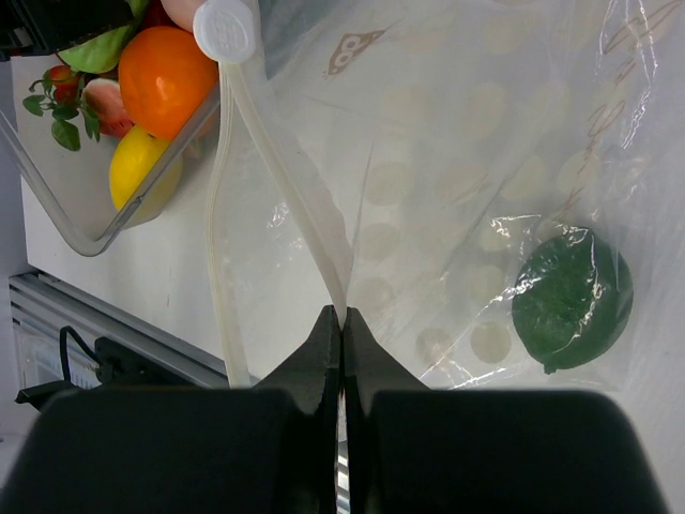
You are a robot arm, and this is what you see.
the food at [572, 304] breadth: 8 cm
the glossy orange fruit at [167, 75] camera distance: 30 cm
